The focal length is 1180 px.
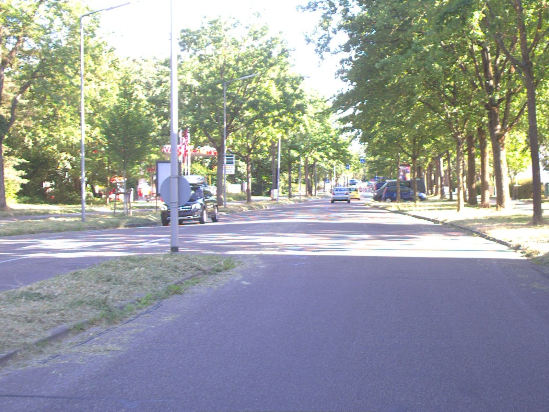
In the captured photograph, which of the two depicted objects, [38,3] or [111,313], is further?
[38,3]

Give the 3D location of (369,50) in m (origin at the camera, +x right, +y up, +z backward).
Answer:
(4.30, 6.97, -52.98)

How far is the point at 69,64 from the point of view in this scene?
55085 mm

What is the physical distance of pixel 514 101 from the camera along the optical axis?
50940mm

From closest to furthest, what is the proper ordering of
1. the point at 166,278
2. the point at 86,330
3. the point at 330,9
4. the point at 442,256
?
the point at 86,330
the point at 166,278
the point at 442,256
the point at 330,9

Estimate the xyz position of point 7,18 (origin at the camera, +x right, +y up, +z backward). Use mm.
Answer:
(-11968, 8353, -52647)

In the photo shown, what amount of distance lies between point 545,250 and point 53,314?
15.0 m

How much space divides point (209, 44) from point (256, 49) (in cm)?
336

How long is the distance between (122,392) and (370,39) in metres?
45.0

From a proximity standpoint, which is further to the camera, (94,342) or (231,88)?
(231,88)

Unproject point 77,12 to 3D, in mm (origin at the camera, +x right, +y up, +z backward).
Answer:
(-9145, 8942, -54636)

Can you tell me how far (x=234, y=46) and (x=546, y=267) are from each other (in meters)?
59.2

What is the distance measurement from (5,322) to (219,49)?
6704 cm

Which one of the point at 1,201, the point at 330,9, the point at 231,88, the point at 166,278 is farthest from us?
the point at 231,88

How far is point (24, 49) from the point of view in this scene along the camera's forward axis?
58.8 metres

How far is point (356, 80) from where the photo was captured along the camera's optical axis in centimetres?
6248

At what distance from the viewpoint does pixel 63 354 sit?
411 inches

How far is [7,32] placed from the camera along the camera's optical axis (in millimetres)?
56558

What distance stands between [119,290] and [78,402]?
6949mm

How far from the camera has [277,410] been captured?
787cm

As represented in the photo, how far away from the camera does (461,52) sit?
50.6 m

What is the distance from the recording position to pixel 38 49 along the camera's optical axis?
62216 millimetres

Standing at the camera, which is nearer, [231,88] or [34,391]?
[34,391]
